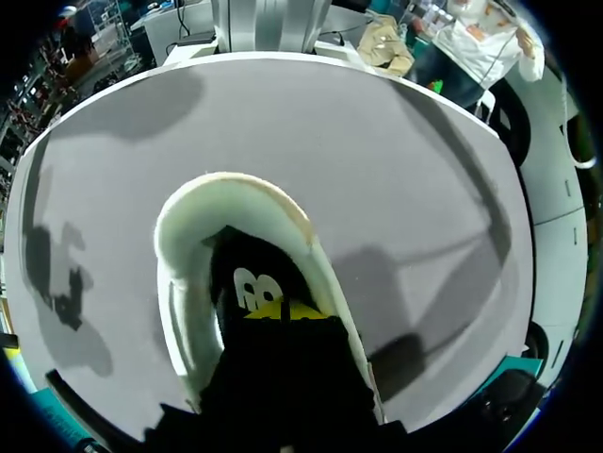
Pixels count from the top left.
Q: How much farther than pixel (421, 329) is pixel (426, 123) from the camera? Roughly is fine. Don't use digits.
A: seventy-five millimetres
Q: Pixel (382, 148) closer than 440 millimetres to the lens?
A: yes
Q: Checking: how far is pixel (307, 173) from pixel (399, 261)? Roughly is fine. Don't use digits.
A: one hundred twenty-six millimetres
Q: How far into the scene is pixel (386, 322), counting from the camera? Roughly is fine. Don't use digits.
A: one hundred sixty-two millimetres
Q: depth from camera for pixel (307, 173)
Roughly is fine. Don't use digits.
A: one hundred eighty-two millimetres
